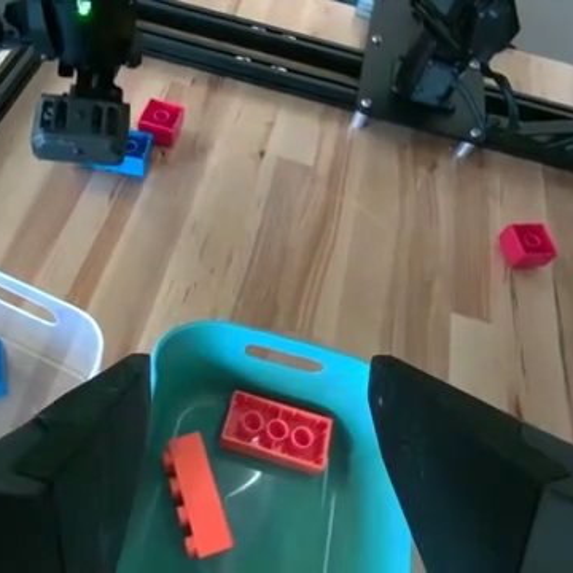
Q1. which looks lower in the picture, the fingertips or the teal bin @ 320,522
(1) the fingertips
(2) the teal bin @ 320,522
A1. 2

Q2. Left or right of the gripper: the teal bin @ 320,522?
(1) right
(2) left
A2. 1

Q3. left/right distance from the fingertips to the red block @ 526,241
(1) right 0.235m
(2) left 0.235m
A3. 1

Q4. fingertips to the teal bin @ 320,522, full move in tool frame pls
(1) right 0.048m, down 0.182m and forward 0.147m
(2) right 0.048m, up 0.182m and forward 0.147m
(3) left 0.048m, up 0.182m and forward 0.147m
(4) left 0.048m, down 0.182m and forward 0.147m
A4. 1

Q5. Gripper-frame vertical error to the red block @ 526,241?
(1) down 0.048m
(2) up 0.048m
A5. 1

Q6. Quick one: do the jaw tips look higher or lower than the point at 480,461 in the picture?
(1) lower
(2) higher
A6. 2

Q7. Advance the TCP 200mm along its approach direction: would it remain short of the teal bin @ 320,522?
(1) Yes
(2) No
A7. 2

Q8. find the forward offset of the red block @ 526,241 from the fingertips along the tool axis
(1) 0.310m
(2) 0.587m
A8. 1

